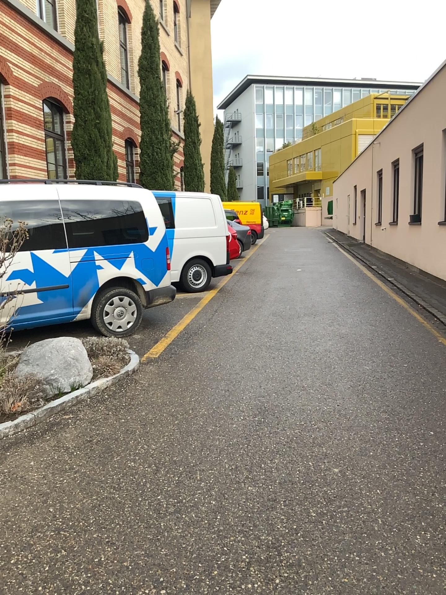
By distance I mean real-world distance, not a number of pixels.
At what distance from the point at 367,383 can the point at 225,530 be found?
2321 mm

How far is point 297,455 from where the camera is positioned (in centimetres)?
311

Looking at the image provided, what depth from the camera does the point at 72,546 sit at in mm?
2281

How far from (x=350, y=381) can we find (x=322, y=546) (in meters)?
2.23

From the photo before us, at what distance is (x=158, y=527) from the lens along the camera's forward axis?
2.42 metres

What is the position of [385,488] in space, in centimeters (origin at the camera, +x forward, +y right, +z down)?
(274, 91, 109)

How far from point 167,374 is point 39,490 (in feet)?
6.49

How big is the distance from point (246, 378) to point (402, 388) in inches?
52.9

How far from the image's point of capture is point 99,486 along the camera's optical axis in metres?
2.78

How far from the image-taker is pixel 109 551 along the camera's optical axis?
2.26 meters

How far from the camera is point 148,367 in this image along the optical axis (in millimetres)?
4816

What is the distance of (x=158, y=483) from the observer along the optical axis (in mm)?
2803

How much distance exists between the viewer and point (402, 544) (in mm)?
2297

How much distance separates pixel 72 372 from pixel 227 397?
1.31 metres

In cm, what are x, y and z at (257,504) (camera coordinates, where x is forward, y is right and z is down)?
(260, 19, 112)

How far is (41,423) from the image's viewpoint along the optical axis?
3590mm

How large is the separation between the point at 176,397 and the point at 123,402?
0.43 m

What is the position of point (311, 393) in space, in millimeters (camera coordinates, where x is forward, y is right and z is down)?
(4129, 745, 850)
